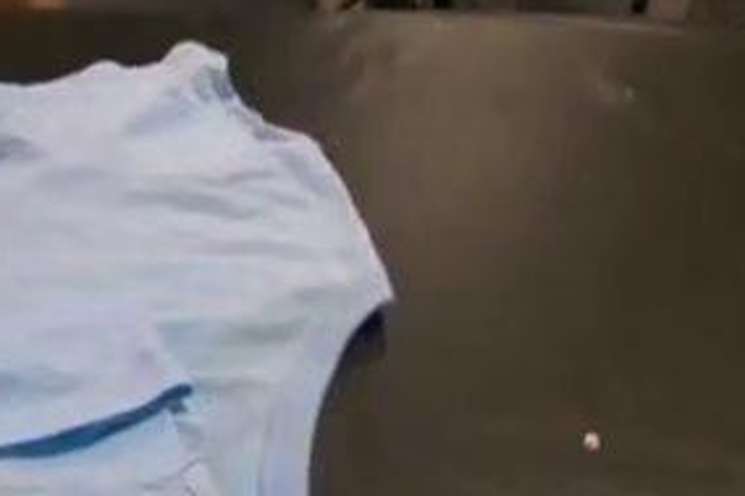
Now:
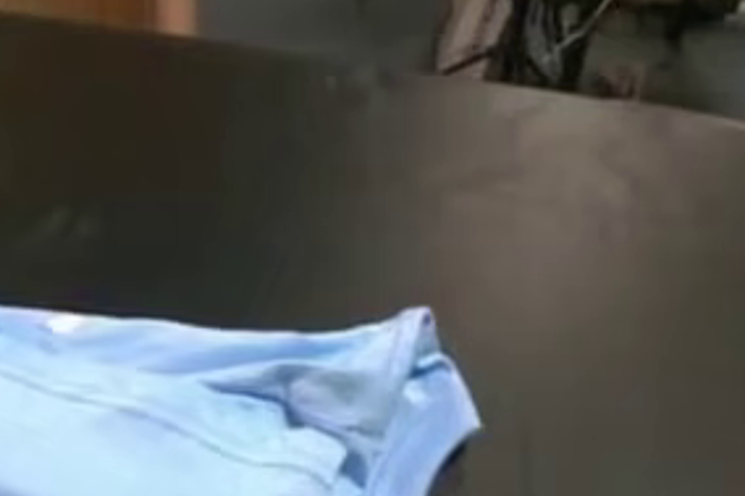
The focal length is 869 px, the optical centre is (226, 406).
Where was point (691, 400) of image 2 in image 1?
[486, 243]
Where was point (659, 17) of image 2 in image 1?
out of view
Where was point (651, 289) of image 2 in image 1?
[456, 162]
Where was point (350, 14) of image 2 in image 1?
out of view
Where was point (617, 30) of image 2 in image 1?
out of view
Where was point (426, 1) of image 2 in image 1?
out of view
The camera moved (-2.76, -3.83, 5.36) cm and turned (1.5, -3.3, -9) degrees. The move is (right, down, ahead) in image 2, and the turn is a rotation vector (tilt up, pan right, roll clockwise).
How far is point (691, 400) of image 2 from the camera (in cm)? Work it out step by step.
Same point in image 1: (486, 243)
Lens distortion: small
With the camera's turn undone = (486, 243) rotated by (-1.5, 3.3, 9) degrees = (561, 311)
Shift in x = 561 − 691 = -130 px
Pixels from centre = 561 − 226 = 335 px
Depth = (focal length × move right − pixels from centre × move ahead) / shift = (869 × (-2.76) − 335 × 5.36) / (-130) = (-2398.44 − 1795.6) / (-130) = -4194.04 / (-130) = 32.3 cm
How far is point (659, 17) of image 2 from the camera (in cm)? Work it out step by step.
Same point in image 1: out of view, so can't triangulate
Depth ≈ 313.1 cm
